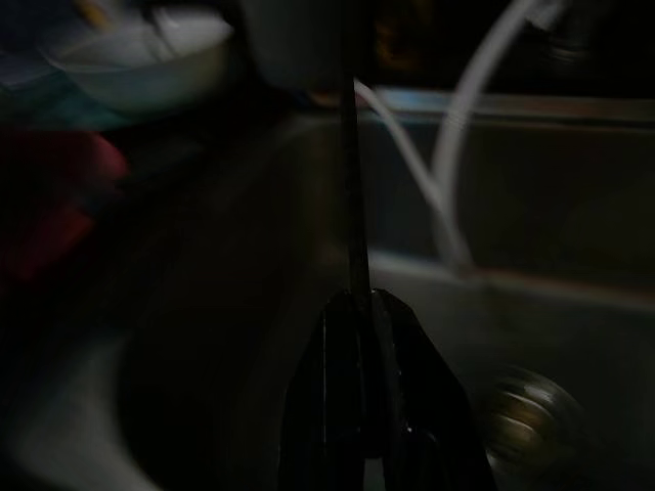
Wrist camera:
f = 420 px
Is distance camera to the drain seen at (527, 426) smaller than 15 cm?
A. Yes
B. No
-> B
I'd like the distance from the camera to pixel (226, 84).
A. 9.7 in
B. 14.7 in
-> B
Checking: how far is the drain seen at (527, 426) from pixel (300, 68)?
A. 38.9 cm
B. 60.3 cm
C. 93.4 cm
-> A
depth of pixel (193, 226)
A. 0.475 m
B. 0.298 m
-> B
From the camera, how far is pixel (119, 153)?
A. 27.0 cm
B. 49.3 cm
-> A
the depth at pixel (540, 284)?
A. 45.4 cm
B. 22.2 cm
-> A
